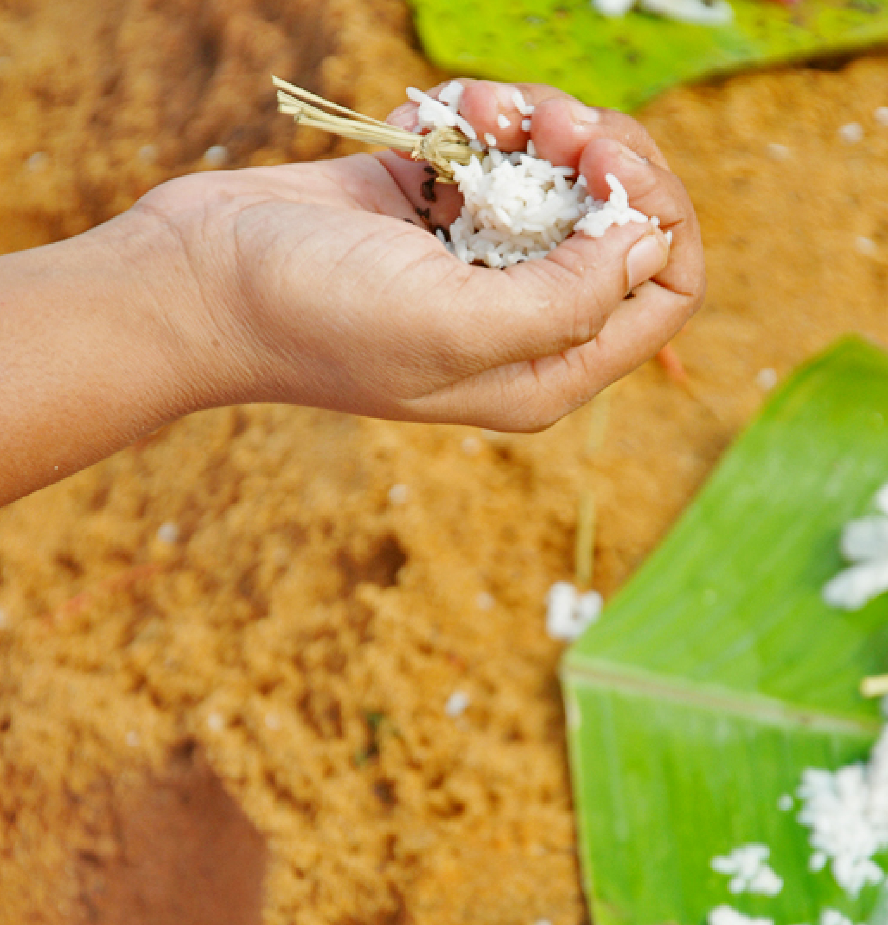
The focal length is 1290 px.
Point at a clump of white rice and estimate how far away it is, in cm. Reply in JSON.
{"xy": [517, 193], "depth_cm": 28.7}
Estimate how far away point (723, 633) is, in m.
0.36
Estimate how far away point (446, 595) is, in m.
0.37
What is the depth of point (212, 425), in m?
0.41
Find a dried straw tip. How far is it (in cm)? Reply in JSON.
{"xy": [375, 130], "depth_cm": 29.3}
